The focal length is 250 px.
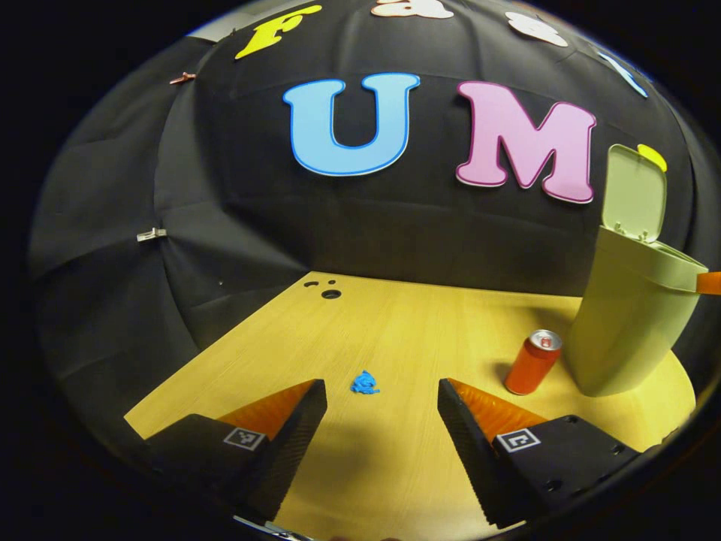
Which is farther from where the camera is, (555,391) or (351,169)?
(351,169)

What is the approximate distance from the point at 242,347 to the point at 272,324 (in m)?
0.099

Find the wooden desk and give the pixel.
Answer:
[380, 323]

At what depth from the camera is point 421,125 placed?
0.436m

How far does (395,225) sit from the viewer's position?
58.2 centimetres

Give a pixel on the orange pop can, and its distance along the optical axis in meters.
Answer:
(534, 362), 0.245 meters

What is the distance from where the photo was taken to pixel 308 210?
0.622 m

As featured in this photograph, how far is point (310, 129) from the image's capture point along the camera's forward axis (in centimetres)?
49.5

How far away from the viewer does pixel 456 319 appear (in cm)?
49.4

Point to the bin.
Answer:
(632, 323)

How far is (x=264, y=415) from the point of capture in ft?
0.314

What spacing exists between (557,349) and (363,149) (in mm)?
579

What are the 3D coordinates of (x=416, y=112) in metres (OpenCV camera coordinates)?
(0.116, -0.407, 0.421)

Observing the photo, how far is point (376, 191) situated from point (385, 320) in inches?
13.45

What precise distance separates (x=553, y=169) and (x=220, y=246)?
0.946 meters

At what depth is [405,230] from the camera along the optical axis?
0.582m

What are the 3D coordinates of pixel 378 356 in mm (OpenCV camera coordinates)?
(30, 172, 398)

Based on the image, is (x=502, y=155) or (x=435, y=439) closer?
(x=435, y=439)

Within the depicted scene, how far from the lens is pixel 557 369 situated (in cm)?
29.5

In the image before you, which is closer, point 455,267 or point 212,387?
point 212,387

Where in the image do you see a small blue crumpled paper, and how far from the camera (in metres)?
(365, 383), 0.328 metres
